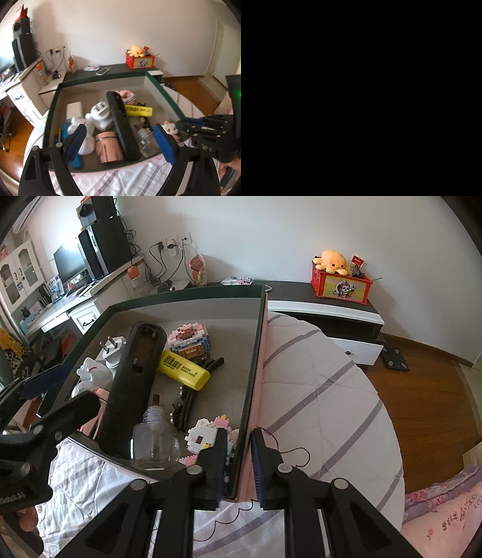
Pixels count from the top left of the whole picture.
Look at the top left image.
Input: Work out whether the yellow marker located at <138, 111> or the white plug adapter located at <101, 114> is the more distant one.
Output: the yellow marker
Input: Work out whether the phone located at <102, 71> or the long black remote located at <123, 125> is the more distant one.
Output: the phone
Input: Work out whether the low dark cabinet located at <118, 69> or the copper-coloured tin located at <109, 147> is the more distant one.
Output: the low dark cabinet
